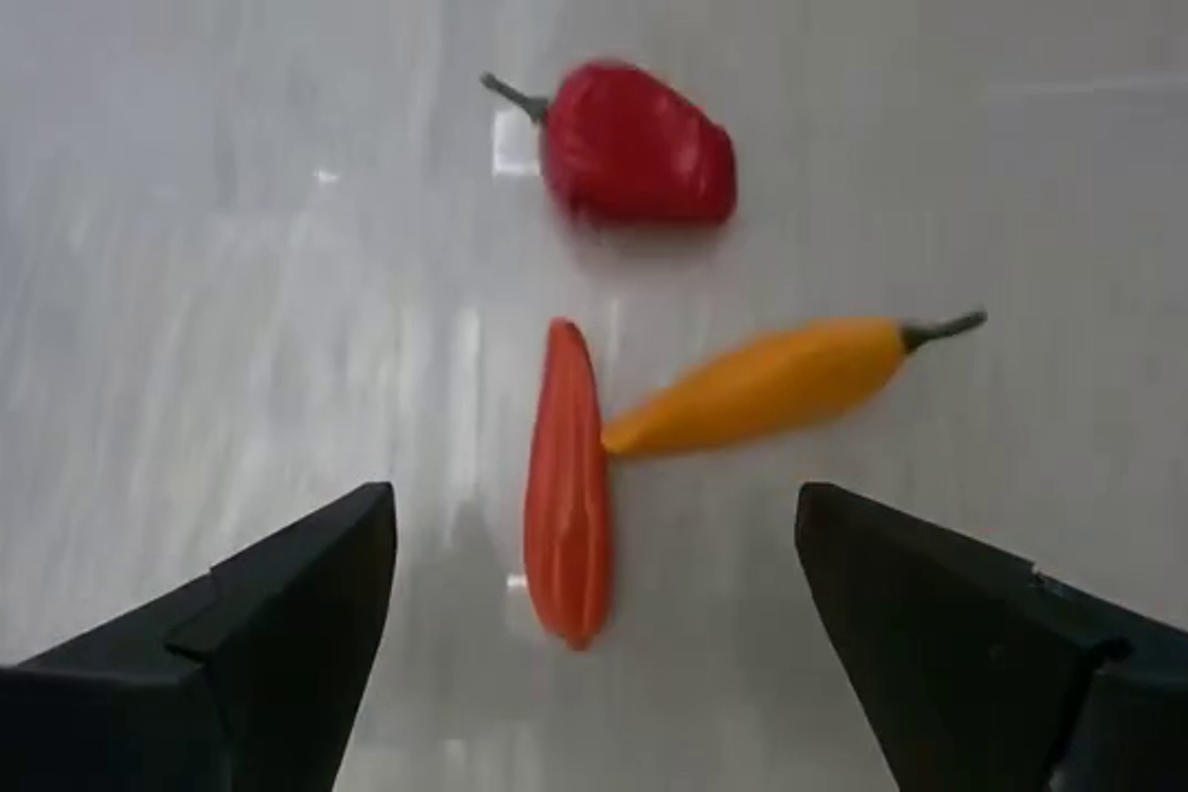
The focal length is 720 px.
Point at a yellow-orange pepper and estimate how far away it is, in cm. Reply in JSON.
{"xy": [773, 390], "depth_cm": 12.3}
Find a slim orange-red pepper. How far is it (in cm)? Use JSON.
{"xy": [568, 489], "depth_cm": 12.6}
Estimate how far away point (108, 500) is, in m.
0.145
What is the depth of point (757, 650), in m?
0.127
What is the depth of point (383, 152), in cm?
15.3
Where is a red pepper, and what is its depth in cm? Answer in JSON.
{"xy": [641, 146], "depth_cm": 12.4}
